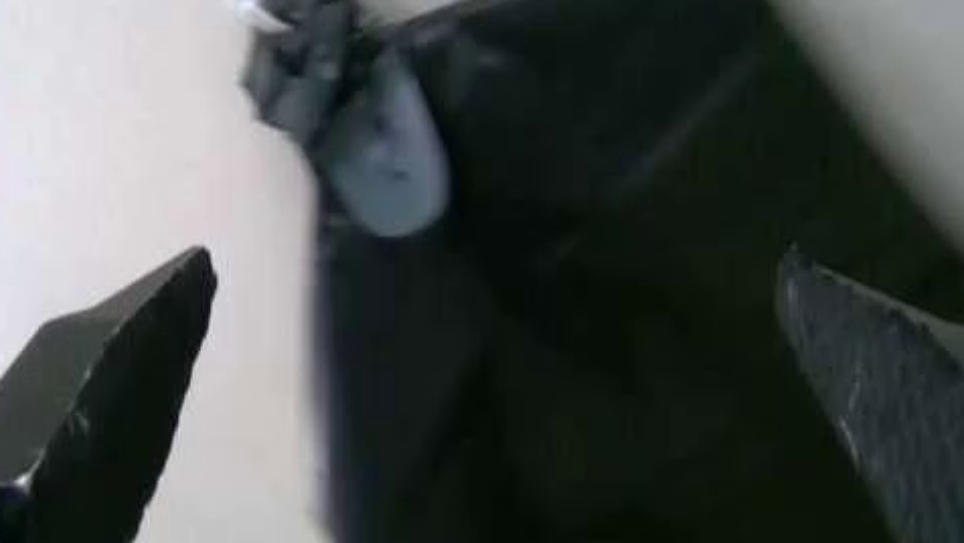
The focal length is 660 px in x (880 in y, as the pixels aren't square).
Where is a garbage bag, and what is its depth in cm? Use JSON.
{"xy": [596, 491], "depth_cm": 35.5}
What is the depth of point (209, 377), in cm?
47.9
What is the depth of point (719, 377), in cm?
31.3
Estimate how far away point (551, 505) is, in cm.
36.0
